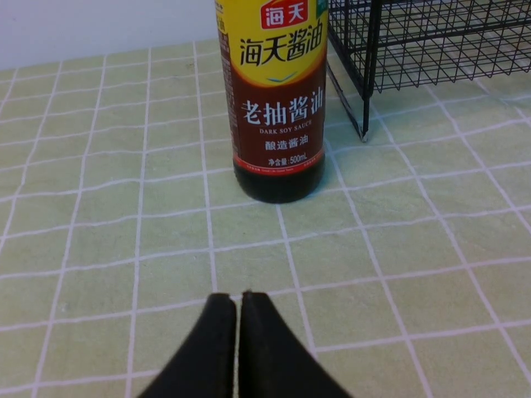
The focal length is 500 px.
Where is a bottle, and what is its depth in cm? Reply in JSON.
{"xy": [272, 29], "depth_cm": 25.6}
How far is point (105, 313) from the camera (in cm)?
29.0
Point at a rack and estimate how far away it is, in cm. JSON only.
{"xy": [430, 48], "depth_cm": 47.0}
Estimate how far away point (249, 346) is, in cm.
9.2
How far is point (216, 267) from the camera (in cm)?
30.6
